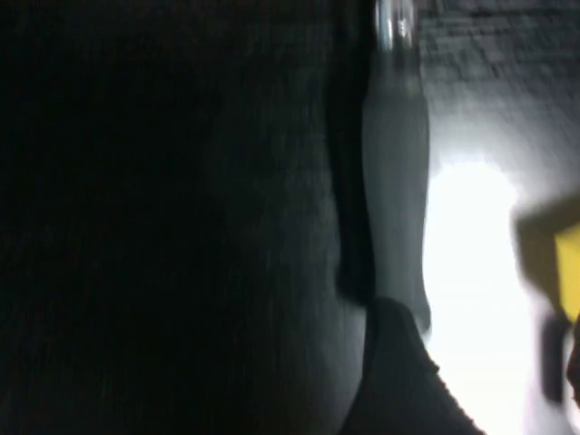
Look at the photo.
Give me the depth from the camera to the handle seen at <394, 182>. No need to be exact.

The handle seen at <394, 182> sits about 18 centimetres away.

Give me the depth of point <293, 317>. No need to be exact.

Point <293, 317> sits about 19 centimetres away.

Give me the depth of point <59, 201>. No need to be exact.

Point <59, 201> sits about 16 centimetres away.

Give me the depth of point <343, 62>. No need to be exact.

Point <343, 62> sits about 18 centimetres away.

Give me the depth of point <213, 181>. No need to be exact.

Point <213, 181> sits about 17 centimetres away.

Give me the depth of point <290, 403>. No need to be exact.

Point <290, 403> sits about 20 centimetres away.

